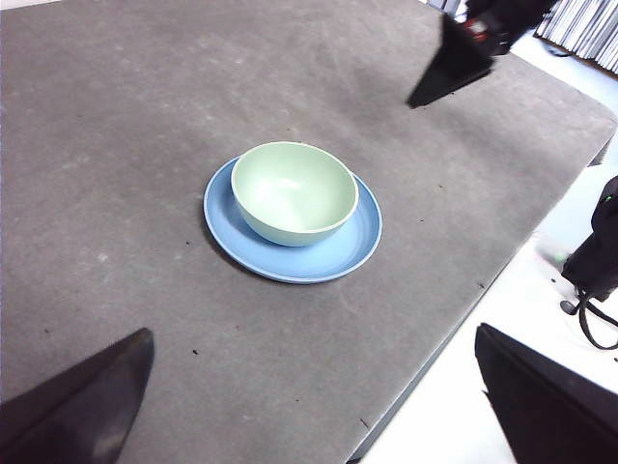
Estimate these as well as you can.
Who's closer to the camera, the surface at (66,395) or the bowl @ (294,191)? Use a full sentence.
Between the bowl @ (294,191) and the surface at (66,395), the nearer to the camera turns out to be the surface at (66,395).
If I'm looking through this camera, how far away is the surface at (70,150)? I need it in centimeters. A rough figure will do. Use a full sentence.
The distance between the lens and the surface at (70,150) is 51 centimeters.
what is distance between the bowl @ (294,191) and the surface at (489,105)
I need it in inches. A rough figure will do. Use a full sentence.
The distance separating the bowl @ (294,191) and the surface at (489,105) is roughly 18 inches.
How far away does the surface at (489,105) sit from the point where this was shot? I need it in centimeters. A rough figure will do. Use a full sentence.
Looking through the camera, the surface at (489,105) is about 78 centimeters away.
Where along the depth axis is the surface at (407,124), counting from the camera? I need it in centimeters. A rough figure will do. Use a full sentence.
Relative to the camera, the surface at (407,124) sits at a depth of 69 centimeters.
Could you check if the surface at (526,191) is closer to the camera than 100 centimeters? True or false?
true
